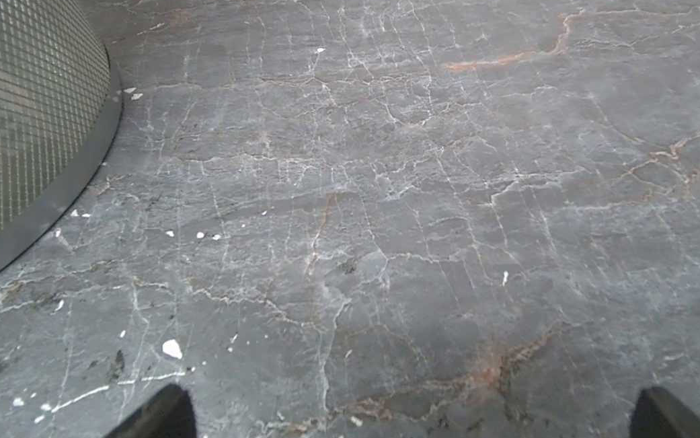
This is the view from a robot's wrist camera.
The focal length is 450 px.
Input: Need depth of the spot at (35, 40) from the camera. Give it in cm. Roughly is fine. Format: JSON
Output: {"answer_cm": 20}
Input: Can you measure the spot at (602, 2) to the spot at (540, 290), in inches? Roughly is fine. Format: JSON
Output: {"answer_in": 9}
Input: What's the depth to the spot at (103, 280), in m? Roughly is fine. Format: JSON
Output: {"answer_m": 0.21}
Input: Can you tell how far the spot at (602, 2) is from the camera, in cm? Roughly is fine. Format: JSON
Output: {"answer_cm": 29}
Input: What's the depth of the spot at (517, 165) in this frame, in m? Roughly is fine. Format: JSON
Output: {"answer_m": 0.22}
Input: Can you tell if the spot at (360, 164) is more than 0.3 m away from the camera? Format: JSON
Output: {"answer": false}
